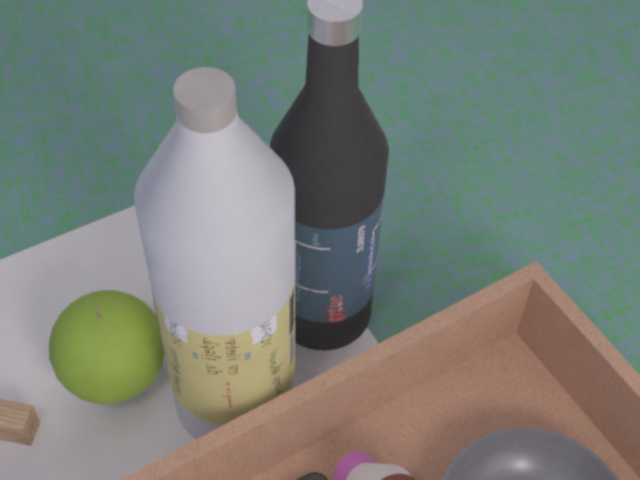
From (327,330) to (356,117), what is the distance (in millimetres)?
200

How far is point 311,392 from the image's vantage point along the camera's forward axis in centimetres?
64.9

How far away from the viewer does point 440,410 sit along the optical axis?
72.3 centimetres

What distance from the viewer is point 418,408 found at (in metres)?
0.724

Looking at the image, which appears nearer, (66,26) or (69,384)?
(69,384)

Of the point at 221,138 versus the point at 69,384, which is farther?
the point at 69,384

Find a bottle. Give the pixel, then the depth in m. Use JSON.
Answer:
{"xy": [219, 256], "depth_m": 0.520}

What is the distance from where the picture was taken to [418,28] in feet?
3.235

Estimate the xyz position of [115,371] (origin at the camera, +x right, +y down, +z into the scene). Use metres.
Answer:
(-0.139, 0.089, 0.674)

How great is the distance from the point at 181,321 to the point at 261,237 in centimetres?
8.9

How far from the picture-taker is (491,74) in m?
0.948

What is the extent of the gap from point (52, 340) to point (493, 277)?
0.348m

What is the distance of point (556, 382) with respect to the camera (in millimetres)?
739

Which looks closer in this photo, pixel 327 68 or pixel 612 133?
pixel 327 68

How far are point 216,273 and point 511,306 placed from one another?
274 millimetres

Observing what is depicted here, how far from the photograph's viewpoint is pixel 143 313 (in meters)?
0.696

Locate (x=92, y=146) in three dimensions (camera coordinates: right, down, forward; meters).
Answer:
(-0.202, -0.083, 0.881)

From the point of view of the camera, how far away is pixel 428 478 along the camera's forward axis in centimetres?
69.1
